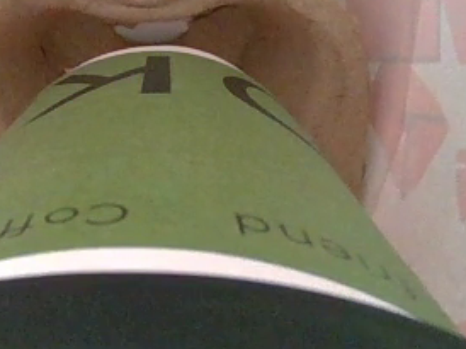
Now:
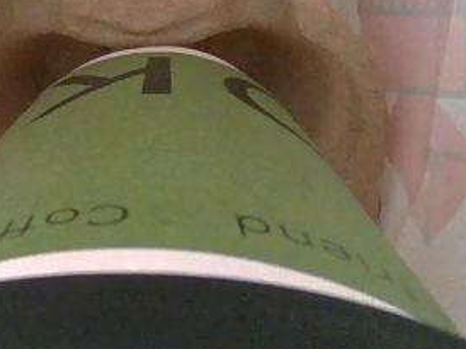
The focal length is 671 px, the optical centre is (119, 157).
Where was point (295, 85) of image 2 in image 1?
[284, 57]
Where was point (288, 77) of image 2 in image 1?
[278, 49]
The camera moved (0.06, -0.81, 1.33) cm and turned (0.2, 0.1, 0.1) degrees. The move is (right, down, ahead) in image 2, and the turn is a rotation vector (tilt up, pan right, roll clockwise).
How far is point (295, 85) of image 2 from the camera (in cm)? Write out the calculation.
In image 1: (284, 57)
Lens distortion: small
Without the rotation = (284, 57) rotated by (-0.2, -0.1, -0.1) degrees = (283, 59)
Shift in y = 59 - 85 = -26 px
Pixels from centre = 59 - 157 = -98 px
Depth = (focal length × move down - pixels from centre × move ahead) / shift = (671 × (-0.81) - (-98) × 1.33) / (-26) = (-543.51 - (-130.34)) / (-26) = -413.17 / (-26) = 15.9 cm
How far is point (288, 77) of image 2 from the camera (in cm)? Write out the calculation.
In image 1: (278, 49)
Lens distortion: small
Without the rotation = (278, 49) rotated by (-0.2, -0.1, -0.1) degrees = (276, 51)
Shift in y = 51 - 77 = -26 px
Pixels from centre = 51 - 157 = -106 px
Depth = (focal length × move down - pixels from centre × move ahead) / shift = (671 × (-0.81) - (-106) × 1.33) / (-26) = (-543.51 - (-140.98)) / (-26) = -402.53 / (-26) = 15.5 cm
